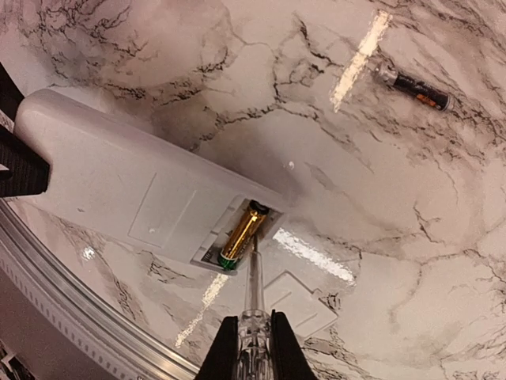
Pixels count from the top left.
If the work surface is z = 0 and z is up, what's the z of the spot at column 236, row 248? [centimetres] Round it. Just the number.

2

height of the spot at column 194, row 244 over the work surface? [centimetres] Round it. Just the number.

3

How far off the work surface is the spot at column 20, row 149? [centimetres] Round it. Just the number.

8

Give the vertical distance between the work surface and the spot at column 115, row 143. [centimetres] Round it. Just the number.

6

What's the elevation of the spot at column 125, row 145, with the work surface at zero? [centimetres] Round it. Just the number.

6

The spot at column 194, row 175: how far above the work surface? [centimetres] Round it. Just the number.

4

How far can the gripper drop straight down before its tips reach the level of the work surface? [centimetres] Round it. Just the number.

6

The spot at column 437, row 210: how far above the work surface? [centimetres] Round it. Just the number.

0

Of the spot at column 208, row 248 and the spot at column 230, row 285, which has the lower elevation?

spot at column 230, row 285

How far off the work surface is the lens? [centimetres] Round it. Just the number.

14

